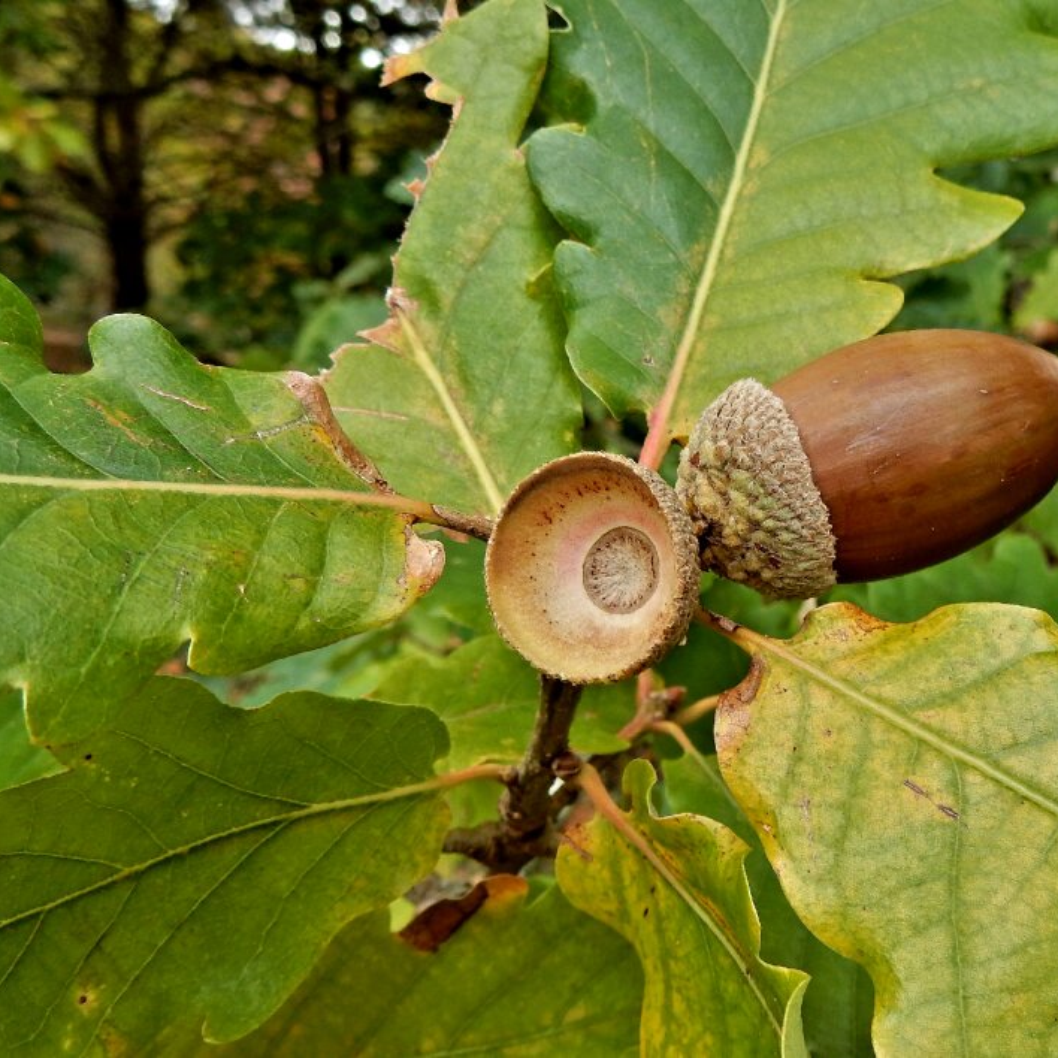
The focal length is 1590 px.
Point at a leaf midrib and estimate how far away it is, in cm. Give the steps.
Pixel: (694, 906)
Opposite edges: (616, 810), (780, 1037)
Apparent size = sqrt((780 - 616)^2 + (1037 - 810)^2) = 280 px
Actual size ≈ 2.2 cm
Distance from the camera = focal length * actual size / apparent size = 1590 * 2.2 / 280 = 12.5 cm
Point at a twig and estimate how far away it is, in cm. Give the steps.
Pixel: (540, 761)
Opposite edges: (517, 837), (562, 680)
Apparent size = sqrt((562 - 517)^2 + (837 - 680)^2) = 163 px
Actual size ≈ 1.4 cm
Distance from the camera = focal length * actual size / apparent size = 1590 * 1.4 / 163 = 13.7 cm
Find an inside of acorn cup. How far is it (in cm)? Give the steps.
Pixel: (585, 570)
Opposite edges: (576, 456), (594, 680)
Apparent size = sqrt((594 - 576)^2 + (680 - 456)^2) = 225 px
Actual size ≈ 1.7 cm
Distance from the camera = focal length * actual size / apparent size = 1590 * 1.7 / 225 = 12.0 cm
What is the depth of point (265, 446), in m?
0.12
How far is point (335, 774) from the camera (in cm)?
12.4
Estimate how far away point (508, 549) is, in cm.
11.8
